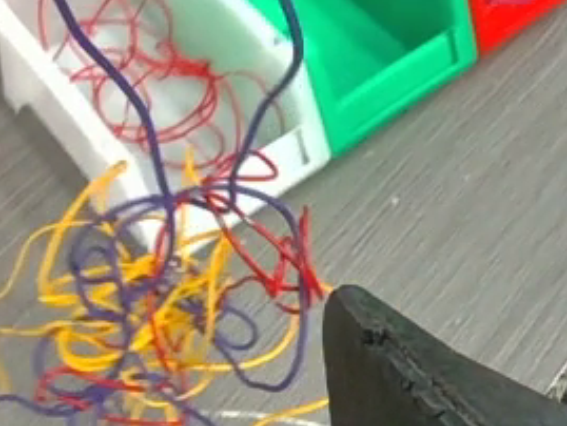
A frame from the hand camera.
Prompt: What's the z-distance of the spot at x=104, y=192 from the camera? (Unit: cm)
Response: 47.6 centimeters.

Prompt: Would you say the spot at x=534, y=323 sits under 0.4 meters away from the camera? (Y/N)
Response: N.

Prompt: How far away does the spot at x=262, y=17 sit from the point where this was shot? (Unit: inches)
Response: 19.4 inches.

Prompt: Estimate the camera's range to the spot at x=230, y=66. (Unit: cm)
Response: 52.7 centimeters.

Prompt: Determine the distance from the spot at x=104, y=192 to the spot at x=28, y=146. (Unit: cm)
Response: 7.4 centimeters.

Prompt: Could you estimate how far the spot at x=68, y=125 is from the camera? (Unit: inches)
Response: 19.2 inches.

